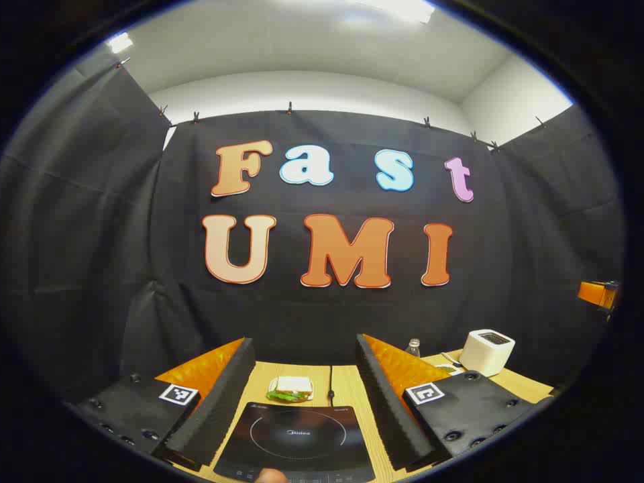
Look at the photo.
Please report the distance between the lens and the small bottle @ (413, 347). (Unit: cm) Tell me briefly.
53.4 cm from the camera.
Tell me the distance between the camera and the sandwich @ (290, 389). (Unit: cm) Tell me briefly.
Maybe 45.5 cm.
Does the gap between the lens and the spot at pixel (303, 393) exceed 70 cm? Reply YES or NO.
NO
